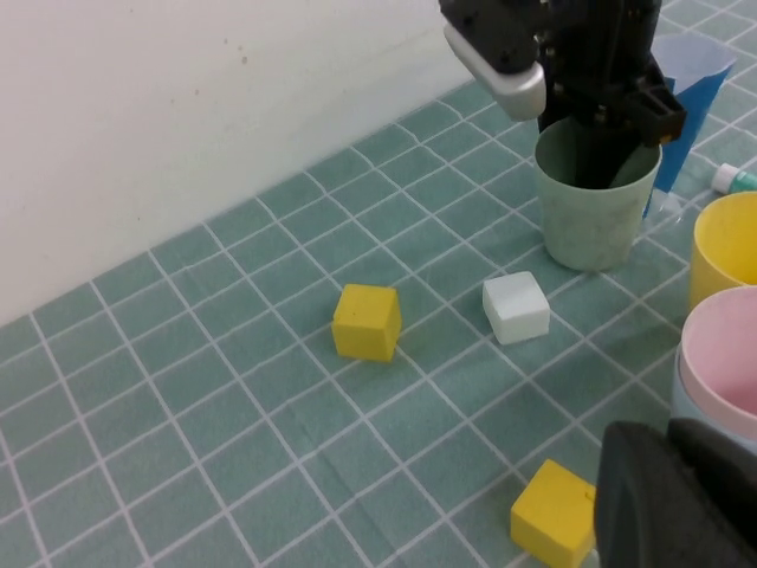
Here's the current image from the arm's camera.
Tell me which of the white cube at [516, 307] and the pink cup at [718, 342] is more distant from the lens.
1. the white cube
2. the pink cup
1

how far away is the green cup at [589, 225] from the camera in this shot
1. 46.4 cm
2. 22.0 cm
1

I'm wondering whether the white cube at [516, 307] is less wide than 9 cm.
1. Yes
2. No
1

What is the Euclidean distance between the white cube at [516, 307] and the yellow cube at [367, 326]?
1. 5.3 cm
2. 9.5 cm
2

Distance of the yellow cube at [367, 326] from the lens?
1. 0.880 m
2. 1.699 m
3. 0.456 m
3

